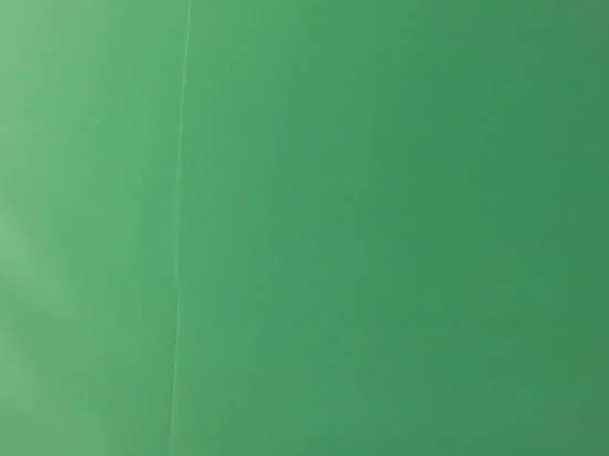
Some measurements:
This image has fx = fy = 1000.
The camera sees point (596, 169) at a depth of 39.5 centimeters.
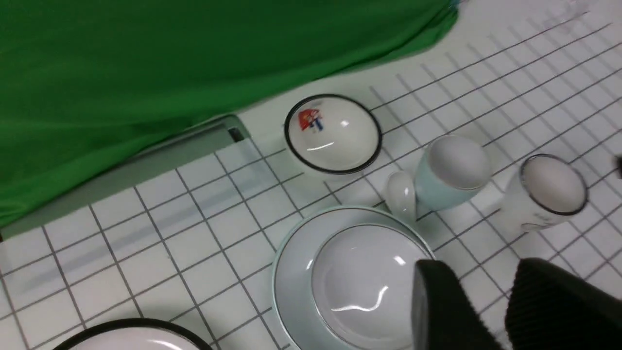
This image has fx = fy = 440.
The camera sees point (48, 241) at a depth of 43.5 centimeters.
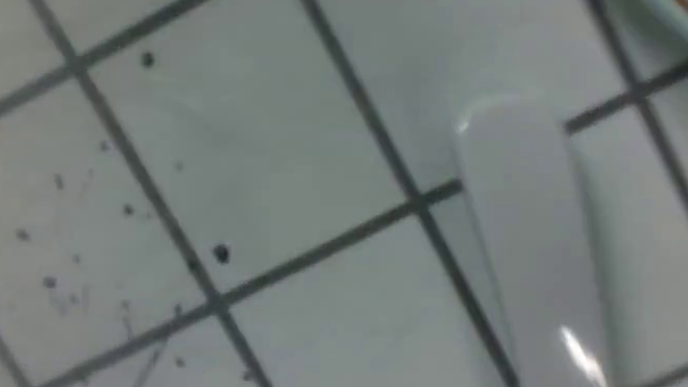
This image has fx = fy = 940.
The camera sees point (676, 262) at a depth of 16.2 centimeters.
